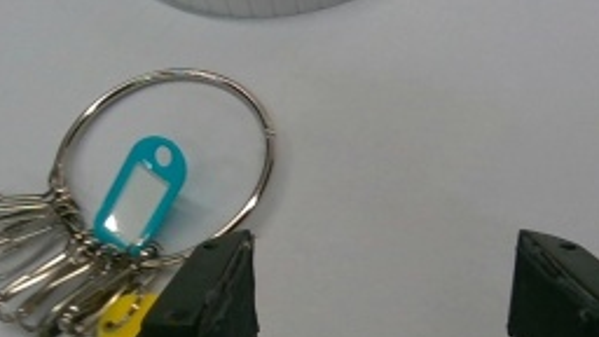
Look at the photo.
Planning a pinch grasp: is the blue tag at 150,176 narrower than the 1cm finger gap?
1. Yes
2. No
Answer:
2
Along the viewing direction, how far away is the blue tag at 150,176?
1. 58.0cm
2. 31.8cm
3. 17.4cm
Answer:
3
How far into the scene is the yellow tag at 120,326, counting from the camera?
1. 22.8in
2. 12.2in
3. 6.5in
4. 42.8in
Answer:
3
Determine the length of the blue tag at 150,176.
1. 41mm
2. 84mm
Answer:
1
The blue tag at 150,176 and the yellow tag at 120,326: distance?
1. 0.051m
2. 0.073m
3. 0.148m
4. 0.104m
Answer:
1
